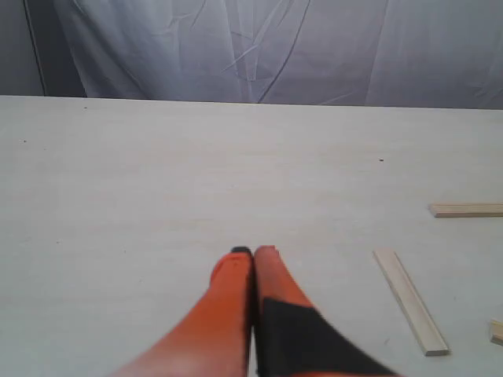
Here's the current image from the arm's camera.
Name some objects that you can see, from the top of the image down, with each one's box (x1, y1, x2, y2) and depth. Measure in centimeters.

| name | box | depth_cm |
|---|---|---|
| wooden block | [429, 203, 503, 218] | 46.0 |
| wooden block | [374, 249, 450, 356] | 32.6 |
| wooden block | [490, 320, 503, 346] | 32.6 |

